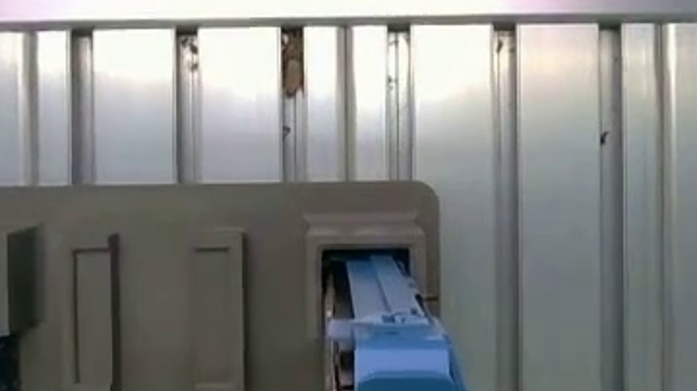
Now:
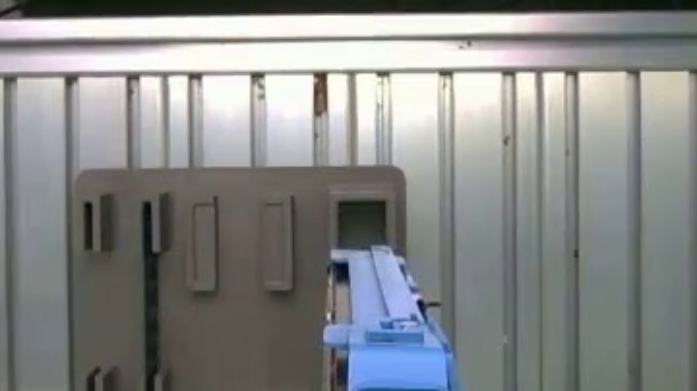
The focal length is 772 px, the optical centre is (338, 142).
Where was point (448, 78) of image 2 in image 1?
[507, 33]
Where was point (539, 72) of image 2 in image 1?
[660, 23]
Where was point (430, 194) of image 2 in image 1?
[479, 231]
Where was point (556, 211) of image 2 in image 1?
[690, 258]
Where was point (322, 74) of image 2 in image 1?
[295, 27]
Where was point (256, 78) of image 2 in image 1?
[185, 35]
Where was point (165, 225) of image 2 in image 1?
[23, 286]
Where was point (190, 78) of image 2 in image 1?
[74, 34]
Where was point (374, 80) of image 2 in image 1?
[383, 37]
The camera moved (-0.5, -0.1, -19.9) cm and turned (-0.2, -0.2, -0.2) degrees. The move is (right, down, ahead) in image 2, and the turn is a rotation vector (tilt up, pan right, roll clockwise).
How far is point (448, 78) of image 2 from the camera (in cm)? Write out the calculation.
Match in image 1: (507, 33)
Lens distortion: small
Without the rotation = (507, 33) rotated by (0.2, 0.2, 0.2) degrees = (510, 31)
Parallax in x = 510 - 448 = 62 px
Pixels from centre = 510 - 338 = 172 px
Depth = (focal length * move right - pixels from centre * move ahead) / parallax = (772 * (-0.5) - 172 * (-19.9)) / 62 = (-386 - (-3422.8)) / 62 = 3036.8 / 62 = 49.0 cm
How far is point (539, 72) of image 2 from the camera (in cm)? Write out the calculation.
Match in image 1: (660, 23)
Lens distortion: small
Without the rotation = (660, 23) rotated by (0.2, 0.2, 0.2) degrees = (664, 21)
Parallax in x = 664 - 539 = 125 px
Pixels from centre = 664 - 338 = 326 px
Depth = (focal length * move right - pixels from centre * move ahead) / parallax = (772 * (-0.5) - 326 * (-19.9)) / 125 = (-386 - (-6487.4)) / 125 = 6101.4 / 125 = 48.8 cm
